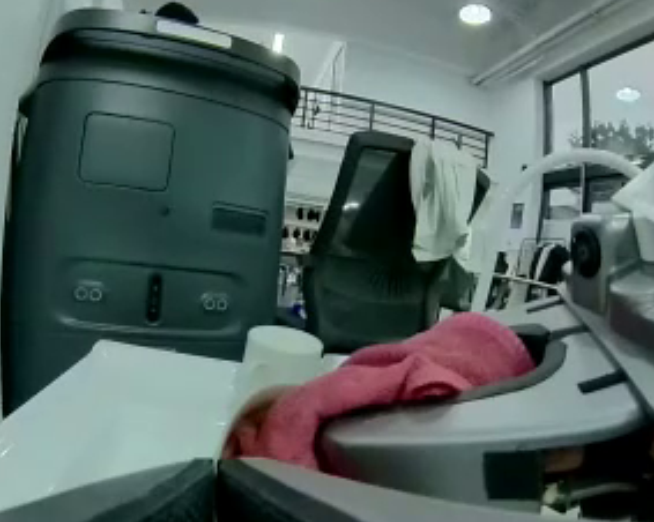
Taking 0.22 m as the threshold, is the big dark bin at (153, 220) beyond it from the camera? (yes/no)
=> yes
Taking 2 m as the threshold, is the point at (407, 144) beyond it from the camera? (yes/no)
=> no
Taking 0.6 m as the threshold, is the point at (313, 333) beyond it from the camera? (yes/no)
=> yes
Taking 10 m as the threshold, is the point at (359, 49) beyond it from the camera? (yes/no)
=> no
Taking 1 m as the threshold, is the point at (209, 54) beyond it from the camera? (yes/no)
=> no
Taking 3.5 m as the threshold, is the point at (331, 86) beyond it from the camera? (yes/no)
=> yes
